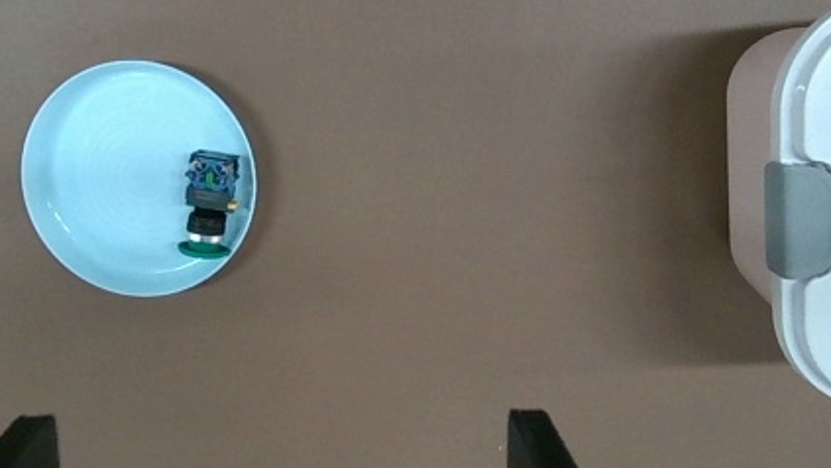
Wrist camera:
Input: Point to a blue-and-green switch.
Output: (211, 201)
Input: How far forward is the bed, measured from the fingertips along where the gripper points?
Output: I can't tell, because I don't see any bed.
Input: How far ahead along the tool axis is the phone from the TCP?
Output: I don't see the phone anywhere in the frame.
